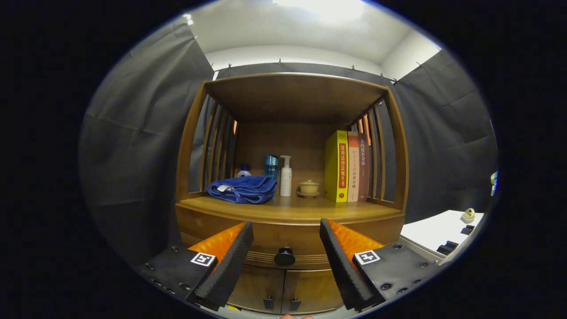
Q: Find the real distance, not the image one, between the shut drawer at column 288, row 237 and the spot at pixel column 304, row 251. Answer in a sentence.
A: That's roughly 5.2cm.
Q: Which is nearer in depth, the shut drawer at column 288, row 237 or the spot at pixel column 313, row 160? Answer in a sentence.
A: It's the shut drawer at column 288, row 237.
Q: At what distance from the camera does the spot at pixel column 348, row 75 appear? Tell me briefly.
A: Maybe 122.3cm.
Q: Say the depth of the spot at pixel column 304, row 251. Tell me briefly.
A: About 24.9cm.
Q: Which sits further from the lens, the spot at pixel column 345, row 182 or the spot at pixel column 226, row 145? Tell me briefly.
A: the spot at pixel column 226, row 145
